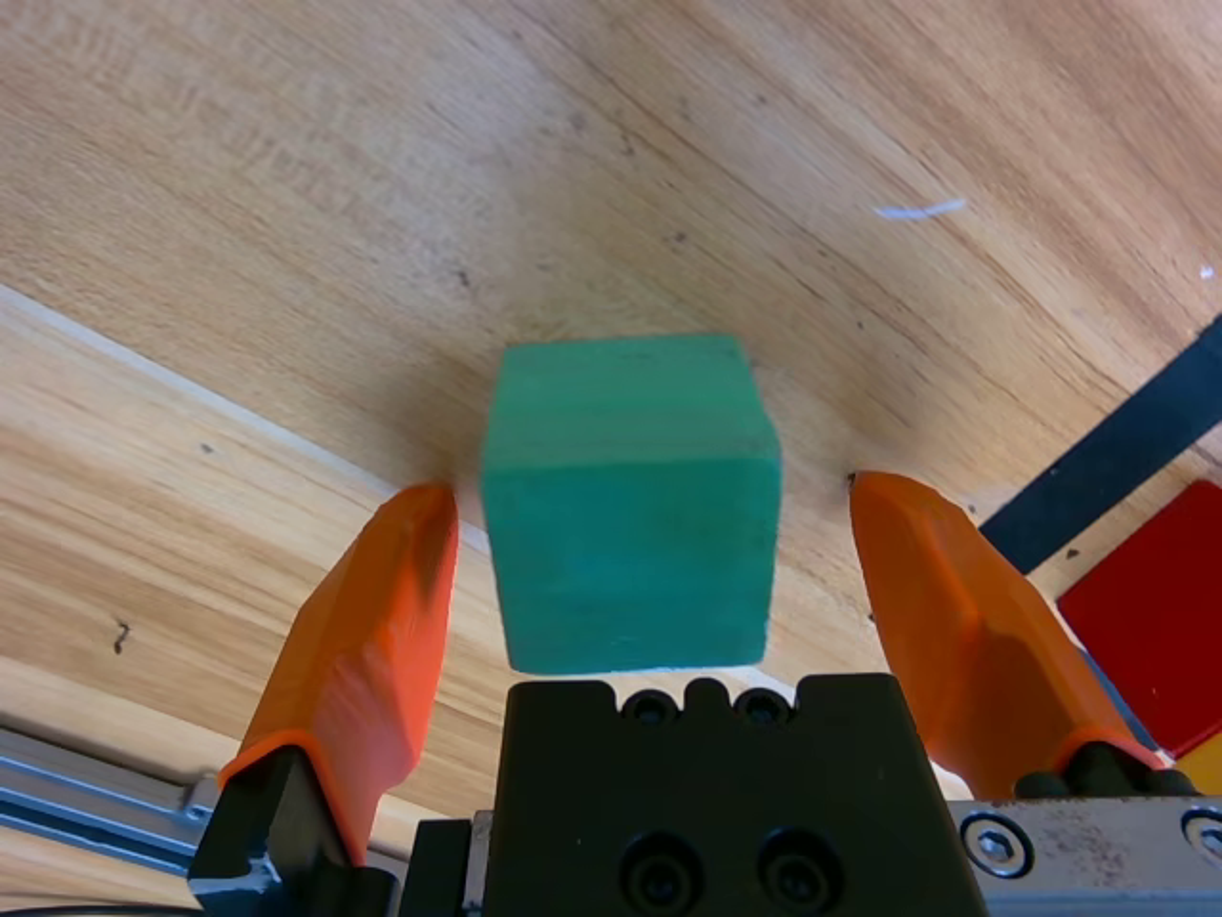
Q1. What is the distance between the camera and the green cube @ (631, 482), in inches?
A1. 3.9

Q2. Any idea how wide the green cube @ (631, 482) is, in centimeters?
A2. 4.0

